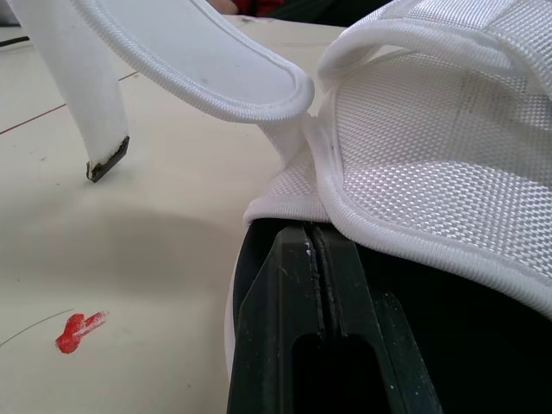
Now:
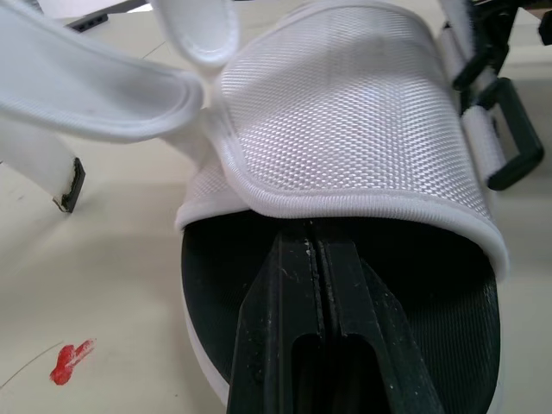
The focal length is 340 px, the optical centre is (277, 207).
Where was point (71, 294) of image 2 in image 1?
[86, 263]
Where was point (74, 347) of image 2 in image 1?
[84, 316]
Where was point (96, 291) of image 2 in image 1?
[112, 266]
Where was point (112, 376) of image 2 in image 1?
[122, 354]
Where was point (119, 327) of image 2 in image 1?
[133, 306]
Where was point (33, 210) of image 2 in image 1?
[54, 173]
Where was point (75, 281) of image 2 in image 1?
[92, 251]
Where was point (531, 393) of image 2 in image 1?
out of view
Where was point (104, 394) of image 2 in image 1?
[112, 371]
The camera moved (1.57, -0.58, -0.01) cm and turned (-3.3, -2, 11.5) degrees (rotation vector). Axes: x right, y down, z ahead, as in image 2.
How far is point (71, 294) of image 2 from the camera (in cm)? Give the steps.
Match in image 1: (86, 263)
Lens distortion: small
With the camera's turn undone = (86, 263) rotated by (3.3, 2, -11.5) degrees = (116, 277)
Shift in x = 116 − 71 = 45 px
Pixels from centre = 116 − 277 = -161 px
Depth = (focal length × move right − pixels from centre × move ahead) ÷ shift = (340 × 1.57 − (-161) × (-0.01)) ÷ 45 = (533.8 − 1.61) ÷ 45 = 532.19 ÷ 45 = 11.8 cm
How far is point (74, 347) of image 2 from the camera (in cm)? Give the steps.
Match in image 1: (84, 316)
Lens distortion: small
With the camera's turn undone = (84, 316) rotated by (3.3, 2, -11.5) degrees = (125, 327)
Shift in x = 125 − 74 = 51 px
Pixels from centre = 125 − 277 = -152 px
Depth = (focal length × move right − pixels from centre × move ahead) ÷ shift = (340 × 1.57 − (-152) × (-0.01)) ÷ 51 = (533.8 − 1.52) ÷ 51 = 532.28 ÷ 51 = 10.4 cm
